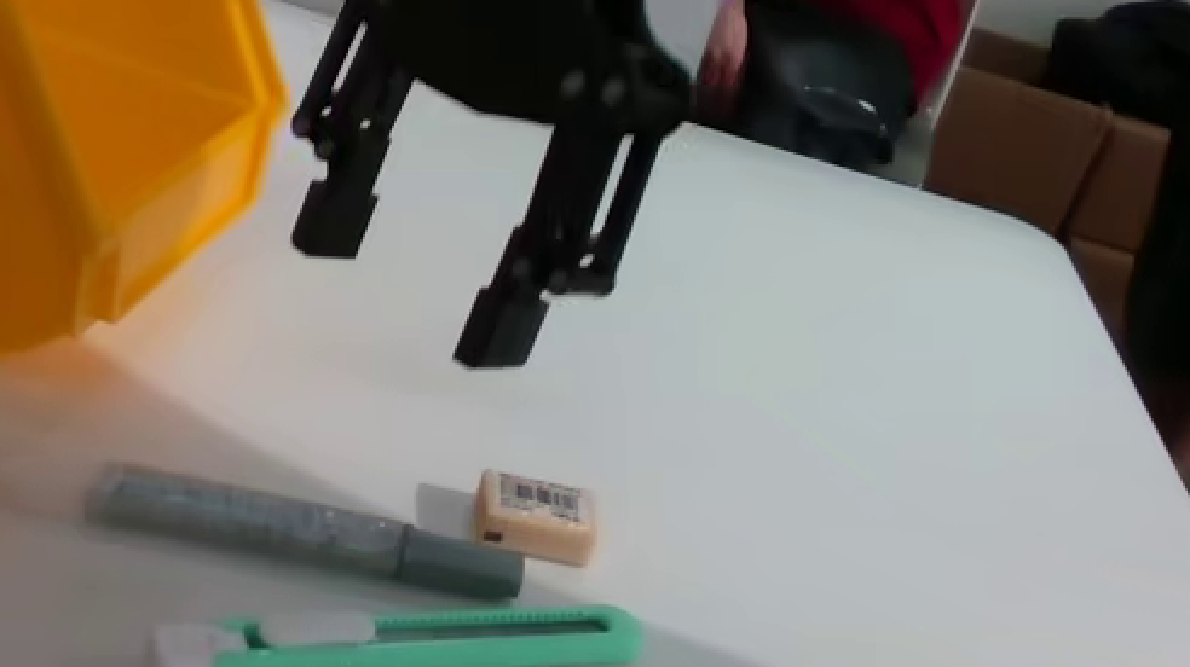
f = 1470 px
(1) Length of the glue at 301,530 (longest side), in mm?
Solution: ~112 millimetres
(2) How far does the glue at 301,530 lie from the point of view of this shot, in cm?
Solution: ~37.5 centimetres
